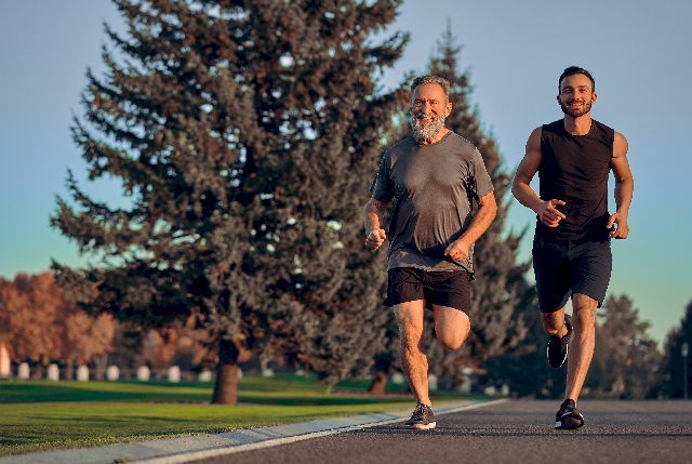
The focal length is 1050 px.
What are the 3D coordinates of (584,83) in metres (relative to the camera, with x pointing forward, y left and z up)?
(8.56, -1.94, 1.20)

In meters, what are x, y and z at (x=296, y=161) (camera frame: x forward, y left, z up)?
(23.39, 1.09, 1.56)

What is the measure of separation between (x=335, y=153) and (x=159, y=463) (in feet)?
59.7

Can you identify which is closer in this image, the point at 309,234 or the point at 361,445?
the point at 361,445

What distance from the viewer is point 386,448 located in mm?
6500

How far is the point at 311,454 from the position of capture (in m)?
6.16

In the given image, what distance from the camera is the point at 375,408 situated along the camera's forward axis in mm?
20156

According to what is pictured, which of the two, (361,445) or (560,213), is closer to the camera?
(361,445)

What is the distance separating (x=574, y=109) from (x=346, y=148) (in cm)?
1629

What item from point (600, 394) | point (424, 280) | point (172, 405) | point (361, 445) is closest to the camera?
point (361, 445)

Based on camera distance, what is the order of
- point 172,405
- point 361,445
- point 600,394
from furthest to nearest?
point 600,394 → point 172,405 → point 361,445

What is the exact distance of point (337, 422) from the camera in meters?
9.87

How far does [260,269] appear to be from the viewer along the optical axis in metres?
23.7

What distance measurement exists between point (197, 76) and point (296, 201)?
12.2ft

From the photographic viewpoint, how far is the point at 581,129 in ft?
28.5

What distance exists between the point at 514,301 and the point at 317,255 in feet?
57.9

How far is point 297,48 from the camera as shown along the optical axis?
24.8 m

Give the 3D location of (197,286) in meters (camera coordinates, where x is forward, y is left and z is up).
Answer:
(24.41, 3.45, -1.25)

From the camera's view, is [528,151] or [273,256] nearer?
[528,151]

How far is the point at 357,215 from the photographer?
2408 cm

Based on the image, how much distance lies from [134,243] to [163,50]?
4670 mm

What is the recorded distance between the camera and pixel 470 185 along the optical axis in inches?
333

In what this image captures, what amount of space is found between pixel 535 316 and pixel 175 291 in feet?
117
